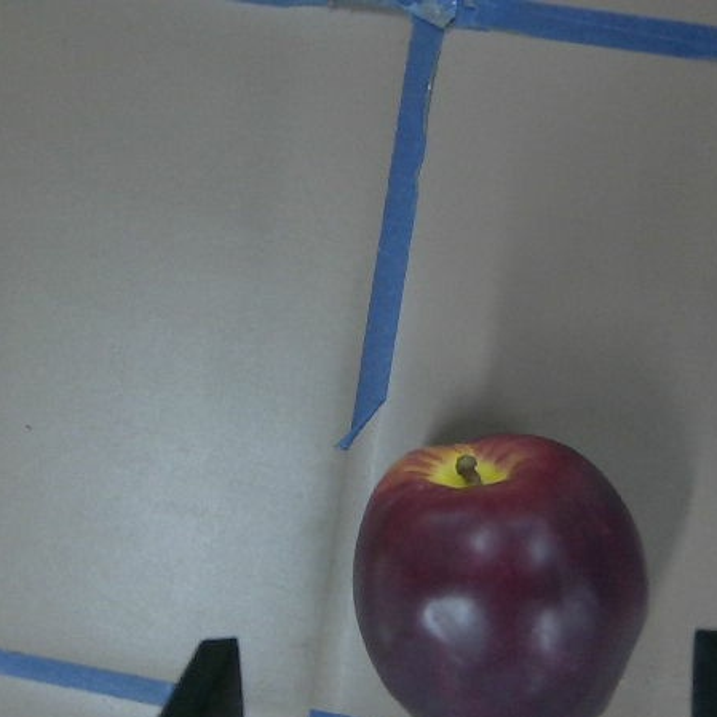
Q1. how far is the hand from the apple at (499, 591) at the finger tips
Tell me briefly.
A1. Distance from the claw tips to the apple at (499, 591) is estimated at 2.9cm.

